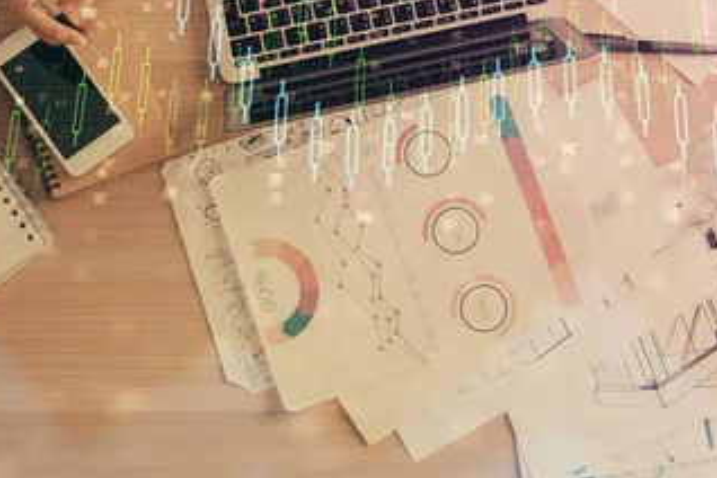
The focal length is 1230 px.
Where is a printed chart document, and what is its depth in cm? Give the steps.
Pixel: (427, 235)
Edge pixels: (251, 298), (639, 154)
Span in the image = √((639 - 251)² + (298 - 154)²) = 414 px
Physical span ≈ 33.4 cm
Distance = focal length × physical span / span in the image = 1230 × 33.4 / 414 = 99.2 cm
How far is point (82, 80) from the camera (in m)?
0.98
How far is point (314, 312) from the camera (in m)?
0.98
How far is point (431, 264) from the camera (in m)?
0.99
